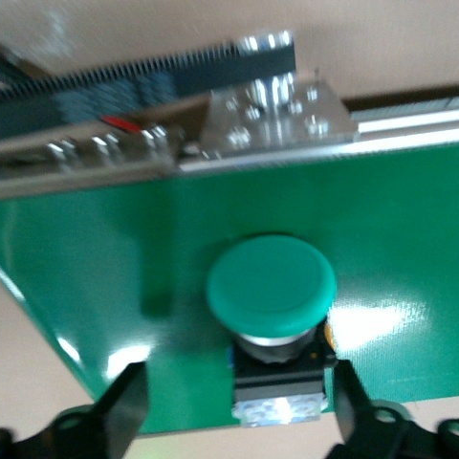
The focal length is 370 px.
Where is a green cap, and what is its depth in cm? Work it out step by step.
Location: (272, 284)
Endpoints: (207, 286), (336, 286)
Size in the image = 336 - 207 = 129 px
Actual size ≈ 4.4 cm
Distance from the camera = focal length × actual size / size in the image = 370 × 4.4 / 129 = 12.6 cm
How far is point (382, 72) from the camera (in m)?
0.16
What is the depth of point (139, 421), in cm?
14.2
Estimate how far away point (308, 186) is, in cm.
11.5
